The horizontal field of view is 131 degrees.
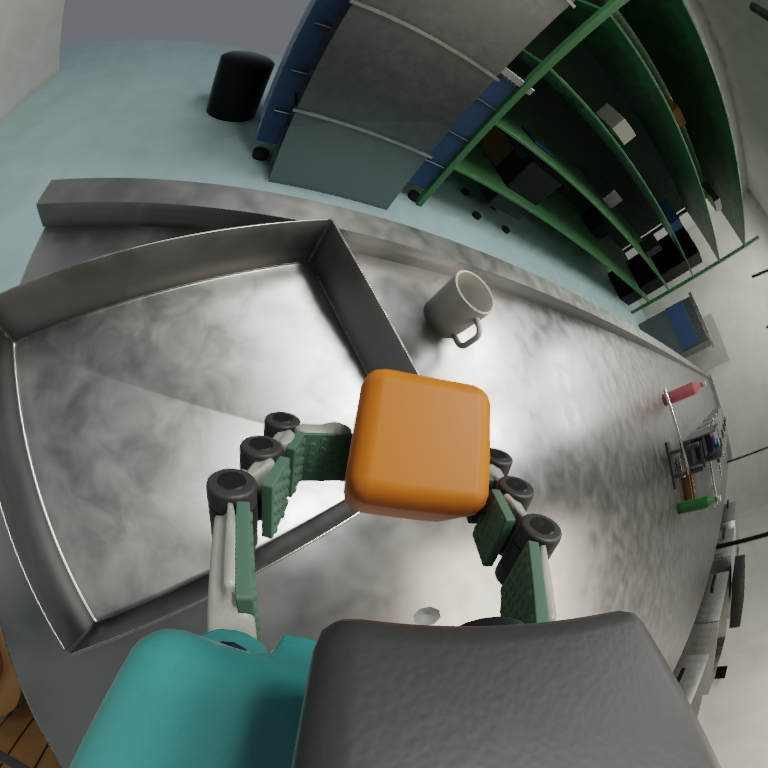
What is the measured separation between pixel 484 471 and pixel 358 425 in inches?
1.79

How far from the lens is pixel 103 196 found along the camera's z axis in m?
0.312

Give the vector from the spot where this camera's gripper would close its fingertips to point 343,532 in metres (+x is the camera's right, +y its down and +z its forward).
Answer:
(-0.055, 0.156, 0.245)

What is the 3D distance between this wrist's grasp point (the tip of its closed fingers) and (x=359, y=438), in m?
0.042

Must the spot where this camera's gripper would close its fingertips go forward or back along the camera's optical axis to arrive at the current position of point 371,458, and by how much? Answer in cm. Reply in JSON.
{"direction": "back", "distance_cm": 4.3}

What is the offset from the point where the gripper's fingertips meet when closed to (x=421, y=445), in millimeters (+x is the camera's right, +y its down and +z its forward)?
(9, -11, -39)

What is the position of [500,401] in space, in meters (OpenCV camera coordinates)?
(0.228, 0.034, 0.627)

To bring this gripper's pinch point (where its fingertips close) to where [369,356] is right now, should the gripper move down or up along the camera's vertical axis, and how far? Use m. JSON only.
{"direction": "up", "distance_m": 0.070}

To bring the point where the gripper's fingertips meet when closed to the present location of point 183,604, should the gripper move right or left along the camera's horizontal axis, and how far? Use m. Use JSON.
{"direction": "left", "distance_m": 0.174}

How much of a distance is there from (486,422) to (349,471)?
0.051 meters

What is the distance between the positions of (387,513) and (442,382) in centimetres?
5.4

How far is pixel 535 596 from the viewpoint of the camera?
0.063 meters

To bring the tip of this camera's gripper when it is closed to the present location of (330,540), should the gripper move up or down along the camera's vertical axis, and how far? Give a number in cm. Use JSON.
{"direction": "down", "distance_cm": 16.3}

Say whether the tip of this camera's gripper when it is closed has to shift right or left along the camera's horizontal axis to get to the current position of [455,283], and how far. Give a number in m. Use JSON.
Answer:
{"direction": "right", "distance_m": 0.113}

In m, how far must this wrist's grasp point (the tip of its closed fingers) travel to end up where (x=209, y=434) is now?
0.291

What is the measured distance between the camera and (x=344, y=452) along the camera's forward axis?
0.131 meters

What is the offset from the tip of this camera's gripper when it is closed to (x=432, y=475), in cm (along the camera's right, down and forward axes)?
(1.2, -0.1, -4.3)

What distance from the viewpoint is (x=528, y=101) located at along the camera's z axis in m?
2.516

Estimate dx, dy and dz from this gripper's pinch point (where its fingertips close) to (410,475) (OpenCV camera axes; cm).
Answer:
(0.5, -0.2, -4.4)

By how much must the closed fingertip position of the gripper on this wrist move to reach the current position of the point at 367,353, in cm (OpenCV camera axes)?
(-2.7, -7.4, 32.8)
